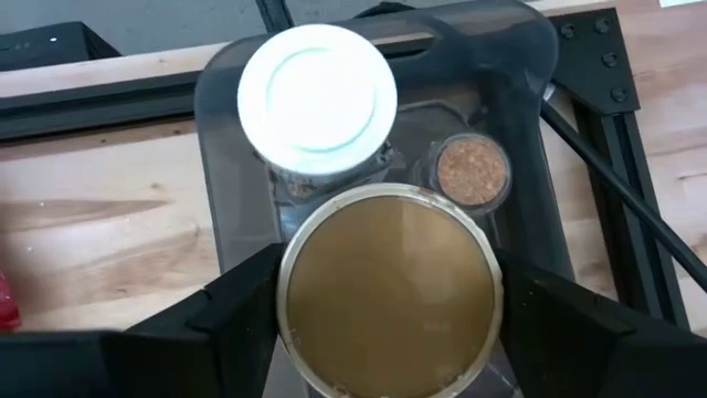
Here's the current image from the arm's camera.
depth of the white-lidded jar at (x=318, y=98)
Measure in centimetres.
10
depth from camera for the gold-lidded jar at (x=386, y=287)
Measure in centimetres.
9
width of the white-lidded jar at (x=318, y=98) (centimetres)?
5
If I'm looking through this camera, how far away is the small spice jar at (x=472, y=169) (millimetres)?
154
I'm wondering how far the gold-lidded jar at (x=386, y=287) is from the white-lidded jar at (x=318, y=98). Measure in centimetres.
6
